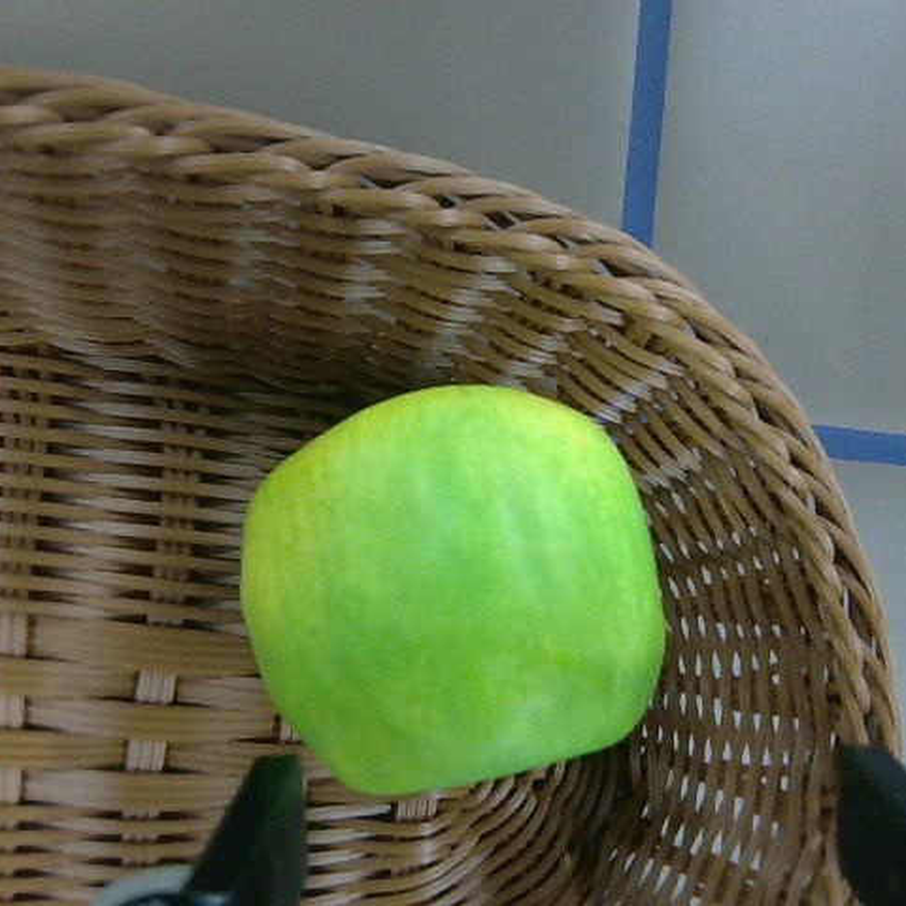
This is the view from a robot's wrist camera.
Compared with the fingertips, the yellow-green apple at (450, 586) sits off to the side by 21 millimetres left.
